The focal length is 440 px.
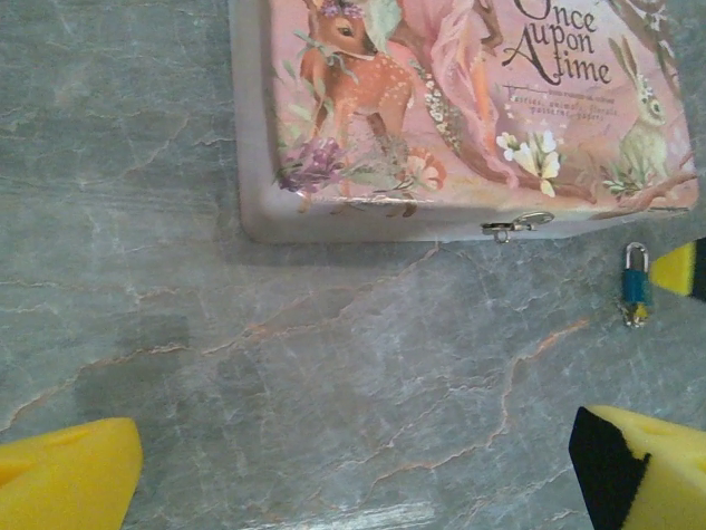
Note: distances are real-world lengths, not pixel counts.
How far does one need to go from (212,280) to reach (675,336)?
1.191ft

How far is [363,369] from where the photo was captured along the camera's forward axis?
0.790 ft

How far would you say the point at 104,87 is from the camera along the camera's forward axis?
0.680 ft

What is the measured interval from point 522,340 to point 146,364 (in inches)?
8.88

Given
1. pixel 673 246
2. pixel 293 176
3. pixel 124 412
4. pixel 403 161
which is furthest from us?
pixel 673 246

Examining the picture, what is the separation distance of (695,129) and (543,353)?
292 mm

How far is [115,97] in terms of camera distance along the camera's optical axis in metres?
0.209

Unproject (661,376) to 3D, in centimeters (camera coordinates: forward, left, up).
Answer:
(34.1, -24.1, -8.7)

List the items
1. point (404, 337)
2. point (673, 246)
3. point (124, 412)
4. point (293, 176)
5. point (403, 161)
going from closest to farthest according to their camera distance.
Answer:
point (293, 176) < point (403, 161) < point (124, 412) < point (404, 337) < point (673, 246)

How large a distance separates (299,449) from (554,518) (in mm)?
181

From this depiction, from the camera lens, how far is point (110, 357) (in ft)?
0.631

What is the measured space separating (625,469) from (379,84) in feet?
0.476

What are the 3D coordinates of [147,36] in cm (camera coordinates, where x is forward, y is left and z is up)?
(21.9, 10.4, 11.6)

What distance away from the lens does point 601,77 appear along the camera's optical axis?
22.7 cm

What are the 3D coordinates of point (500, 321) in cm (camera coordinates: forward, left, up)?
(28.4, -9.5, -3.7)

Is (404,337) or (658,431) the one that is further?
(404,337)

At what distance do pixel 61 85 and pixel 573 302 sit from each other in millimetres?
333

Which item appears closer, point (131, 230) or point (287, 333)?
point (131, 230)

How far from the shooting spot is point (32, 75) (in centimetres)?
19.6

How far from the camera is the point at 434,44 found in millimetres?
184

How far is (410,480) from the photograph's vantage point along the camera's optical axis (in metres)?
0.243

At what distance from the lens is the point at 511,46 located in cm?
20.4

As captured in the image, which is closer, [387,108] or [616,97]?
[387,108]
